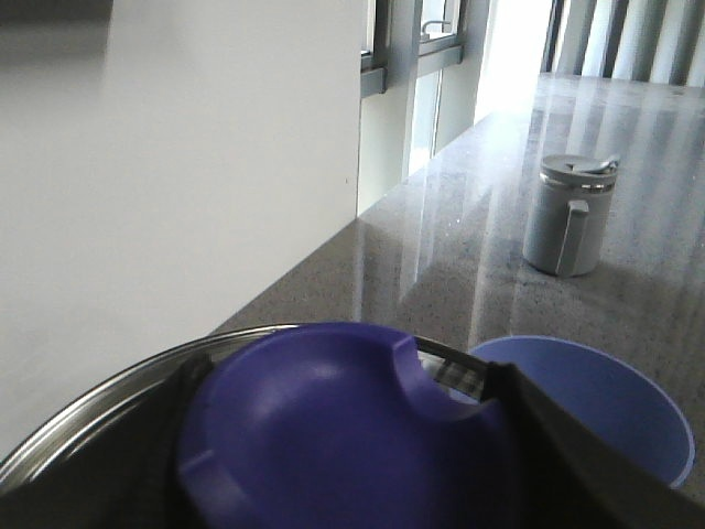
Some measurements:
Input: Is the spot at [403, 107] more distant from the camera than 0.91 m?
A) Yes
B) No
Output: A
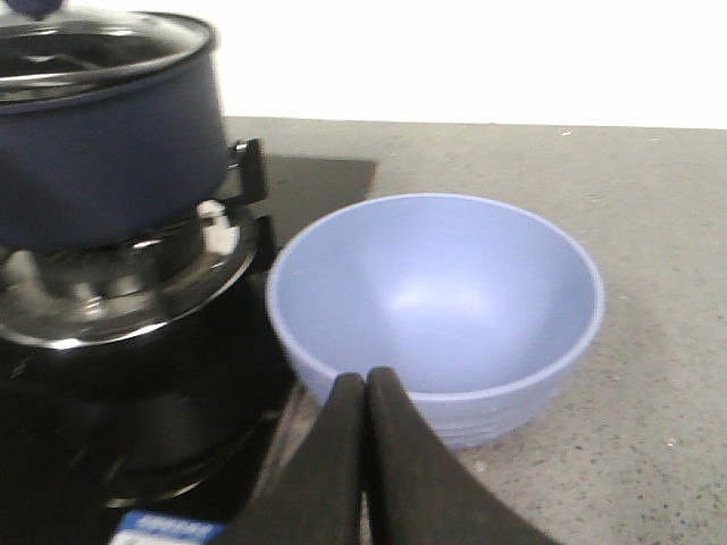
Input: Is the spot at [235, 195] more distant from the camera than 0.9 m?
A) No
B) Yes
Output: A
